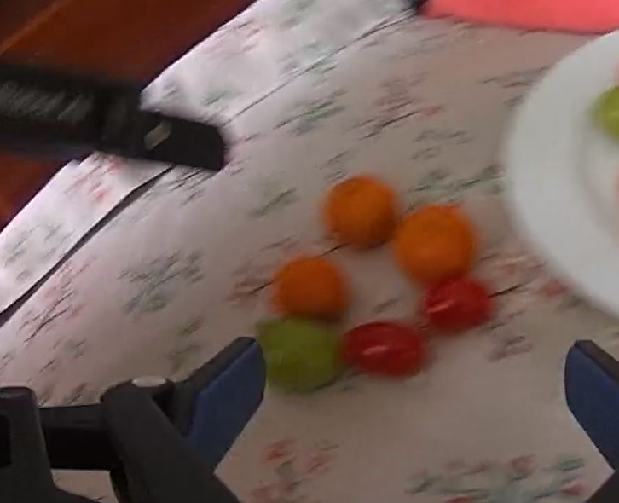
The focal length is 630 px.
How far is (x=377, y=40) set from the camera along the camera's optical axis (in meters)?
0.40

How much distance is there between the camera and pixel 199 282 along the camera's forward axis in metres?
0.31

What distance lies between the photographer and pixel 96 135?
0.16m

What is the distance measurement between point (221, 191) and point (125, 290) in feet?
0.25

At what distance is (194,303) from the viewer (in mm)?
299

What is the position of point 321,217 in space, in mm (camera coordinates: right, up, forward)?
(5, 16, 301)

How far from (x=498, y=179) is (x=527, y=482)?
0.462 ft

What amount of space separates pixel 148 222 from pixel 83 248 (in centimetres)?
4.9

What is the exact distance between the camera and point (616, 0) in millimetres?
307

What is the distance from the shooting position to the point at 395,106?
34.0 cm

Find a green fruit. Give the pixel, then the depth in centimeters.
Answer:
[298,353], 22.8 centimeters

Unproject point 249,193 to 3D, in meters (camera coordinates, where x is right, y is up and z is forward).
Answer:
(-0.032, 0.030, 0.336)

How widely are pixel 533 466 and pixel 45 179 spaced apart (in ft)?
1.16

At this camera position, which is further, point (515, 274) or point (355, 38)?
point (355, 38)

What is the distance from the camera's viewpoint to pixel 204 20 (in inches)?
16.44

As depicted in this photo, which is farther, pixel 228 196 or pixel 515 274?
pixel 228 196

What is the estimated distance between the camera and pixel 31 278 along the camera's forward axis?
1.207 ft
